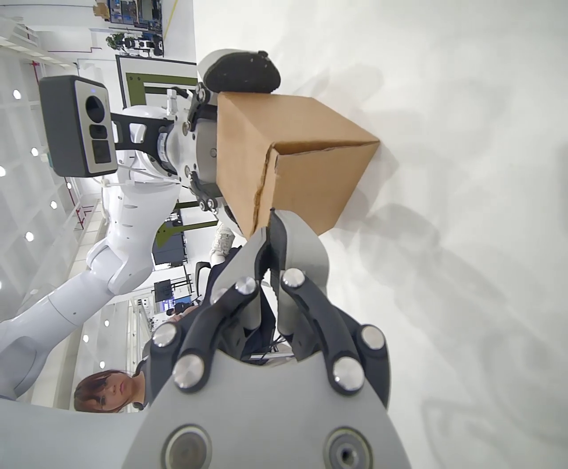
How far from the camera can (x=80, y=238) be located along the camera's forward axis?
214.88 inches

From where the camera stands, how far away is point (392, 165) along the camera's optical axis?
12.8 cm

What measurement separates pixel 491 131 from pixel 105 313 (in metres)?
7.13

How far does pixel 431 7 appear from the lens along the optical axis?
0.293 feet

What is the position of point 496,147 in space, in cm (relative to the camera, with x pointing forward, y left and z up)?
(8.2, -9.6, 3.3)

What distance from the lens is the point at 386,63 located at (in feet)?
0.38

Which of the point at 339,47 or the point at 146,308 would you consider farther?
the point at 146,308

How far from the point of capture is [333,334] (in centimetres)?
6.3

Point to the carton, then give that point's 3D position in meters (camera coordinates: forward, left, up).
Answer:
[306,178], at (0.122, -0.017, 0.027)

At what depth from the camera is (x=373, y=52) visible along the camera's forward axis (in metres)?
0.12

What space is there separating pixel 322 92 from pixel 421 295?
167 millimetres

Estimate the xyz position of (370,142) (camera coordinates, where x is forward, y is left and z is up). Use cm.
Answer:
(12.9, -5.9, 5.1)

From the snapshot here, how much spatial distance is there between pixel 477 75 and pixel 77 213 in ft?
25.91

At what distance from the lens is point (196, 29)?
0.42 meters

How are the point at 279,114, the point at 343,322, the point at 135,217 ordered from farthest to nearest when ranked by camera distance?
the point at 135,217 → the point at 279,114 → the point at 343,322

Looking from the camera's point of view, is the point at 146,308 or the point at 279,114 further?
the point at 146,308

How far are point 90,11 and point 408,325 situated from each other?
23.068 feet

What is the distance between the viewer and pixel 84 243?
540.4 cm
